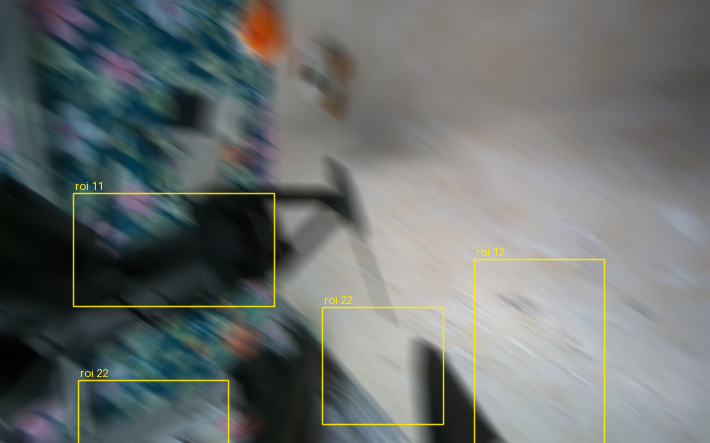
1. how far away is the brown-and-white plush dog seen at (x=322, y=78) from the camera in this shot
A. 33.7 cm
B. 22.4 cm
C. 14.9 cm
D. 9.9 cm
A
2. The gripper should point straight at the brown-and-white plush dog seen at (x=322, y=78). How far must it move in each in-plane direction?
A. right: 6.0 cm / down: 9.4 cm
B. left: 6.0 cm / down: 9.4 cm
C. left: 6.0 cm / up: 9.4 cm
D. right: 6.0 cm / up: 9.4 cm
C
